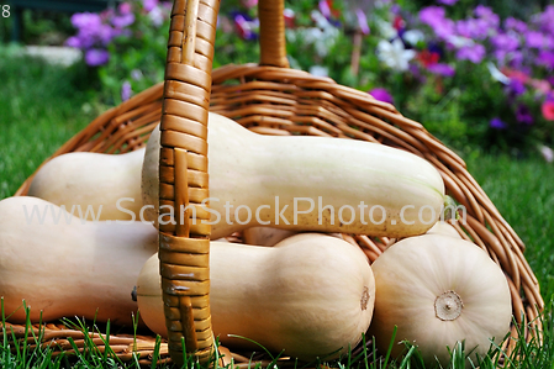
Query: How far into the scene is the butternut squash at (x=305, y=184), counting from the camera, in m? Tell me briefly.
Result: The butternut squash at (x=305, y=184) sits 0.626 m from the camera.
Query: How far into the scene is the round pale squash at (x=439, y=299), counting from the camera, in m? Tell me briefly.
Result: The round pale squash at (x=439, y=299) sits 0.566 m from the camera.
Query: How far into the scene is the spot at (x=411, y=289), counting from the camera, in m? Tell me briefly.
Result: The spot at (x=411, y=289) sits 0.566 m from the camera.
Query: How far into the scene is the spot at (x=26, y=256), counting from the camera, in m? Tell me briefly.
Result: The spot at (x=26, y=256) sits 0.610 m from the camera.
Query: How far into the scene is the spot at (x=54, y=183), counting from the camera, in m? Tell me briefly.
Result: The spot at (x=54, y=183) sits 0.693 m from the camera.
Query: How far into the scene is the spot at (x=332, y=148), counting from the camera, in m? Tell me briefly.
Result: The spot at (x=332, y=148) sits 0.634 m from the camera.
